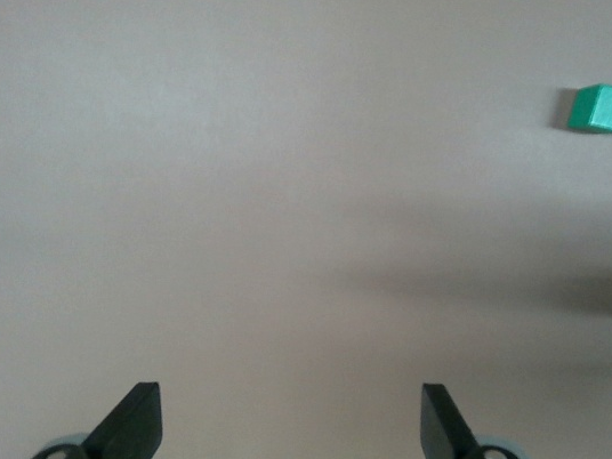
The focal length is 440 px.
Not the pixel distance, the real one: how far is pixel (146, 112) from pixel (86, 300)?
28.5 cm.

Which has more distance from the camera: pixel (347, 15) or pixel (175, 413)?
Pixel (175, 413).

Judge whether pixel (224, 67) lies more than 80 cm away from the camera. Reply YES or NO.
NO.

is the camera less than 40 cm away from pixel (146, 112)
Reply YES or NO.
NO.

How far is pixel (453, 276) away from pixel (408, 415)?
22.6 cm.

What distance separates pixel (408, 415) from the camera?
65.9 cm.

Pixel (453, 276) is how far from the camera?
62.0 cm.

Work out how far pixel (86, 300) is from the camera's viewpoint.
64.5 cm.

